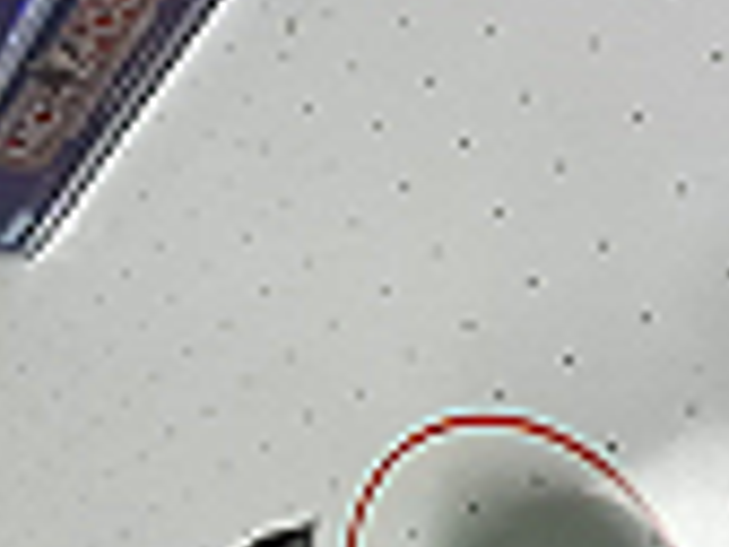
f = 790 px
the spot at (499,351) camera range	23.7 cm
deeper of the spot at (663,273) and the spot at (377,377)	the spot at (377,377)
lens-to-spot at (325,429) distance	28.5 cm
which nearer the spot at (507,186) vs the spot at (143,151)	the spot at (507,186)
the spot at (577,117) distance from viewpoint	22.0 cm
the spot at (663,273) → the spot at (577,117) length	5.2 cm
